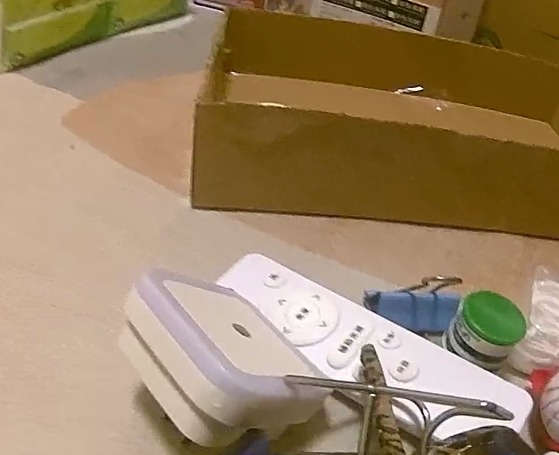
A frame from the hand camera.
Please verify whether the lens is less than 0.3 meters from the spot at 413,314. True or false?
True

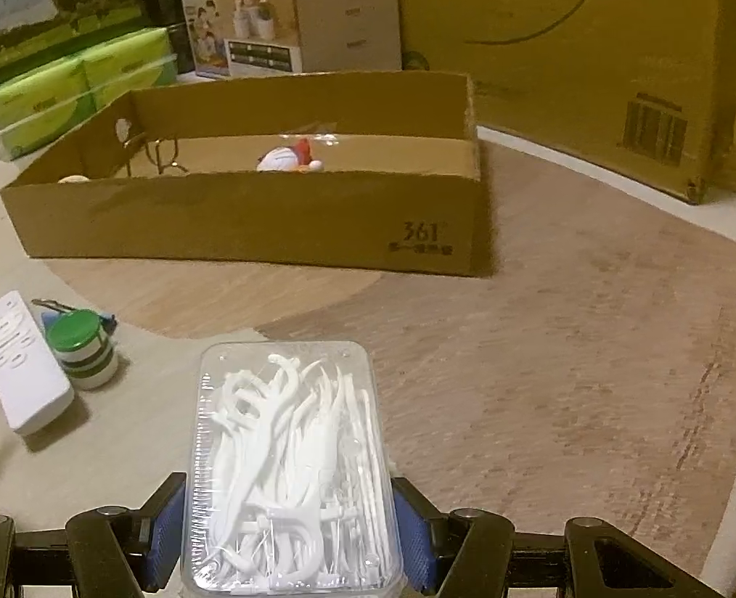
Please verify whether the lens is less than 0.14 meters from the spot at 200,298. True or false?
False

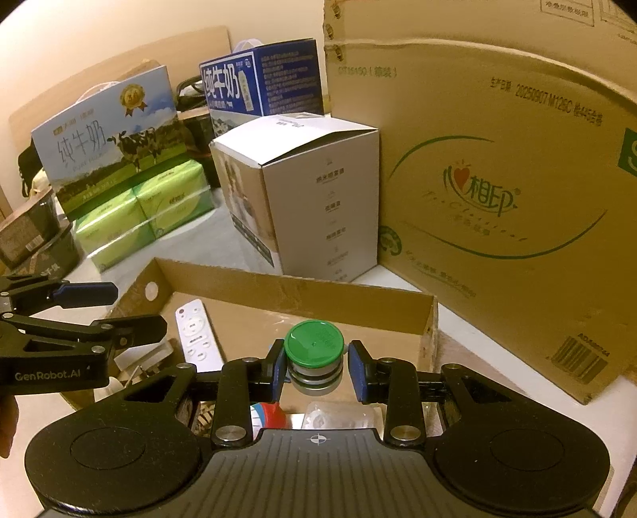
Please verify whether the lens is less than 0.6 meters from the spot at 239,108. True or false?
True

